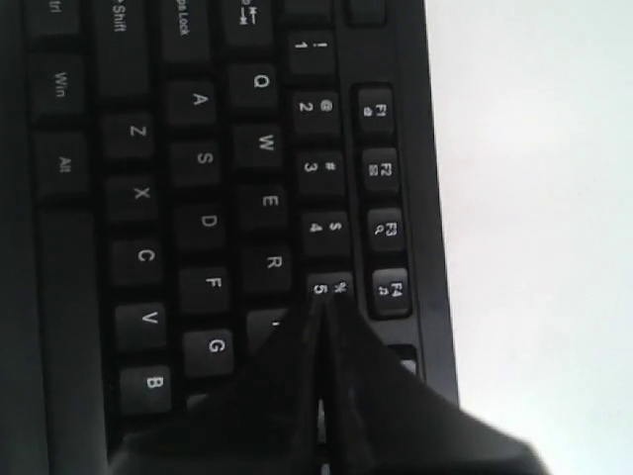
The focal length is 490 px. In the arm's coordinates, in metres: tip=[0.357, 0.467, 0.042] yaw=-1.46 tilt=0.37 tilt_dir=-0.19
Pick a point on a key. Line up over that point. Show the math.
Key: pixel (143, 386)
Where the gripper would land: (309, 328)
Error right in the picture: about -0.047 m
Error up in the picture: about -0.017 m
Picture right, in the arm's axes = (cos(yaw), sin(yaw)) = (cos(-1.46), sin(-1.46)) = (0.111, -0.994)
Picture up, in the arm's axes = (-sin(yaw), cos(yaw)) = (0.994, 0.111)
Move = error right * picture right + error up * picture up = -0.047 * (0.111, -0.994) + (-0.017) * (0.994, 0.111) = (-0.022, 0.045) m
Target = tip + move = (0.357, 0.467) + (-0.022, 0.045) = (0.335, 0.512) m
Distance to move = sqrt((-0.022)^2 + 0.045^2) = 0.050 m
Lined up before the move (within 0.02 m)? 0.050 >= 0.02, so no
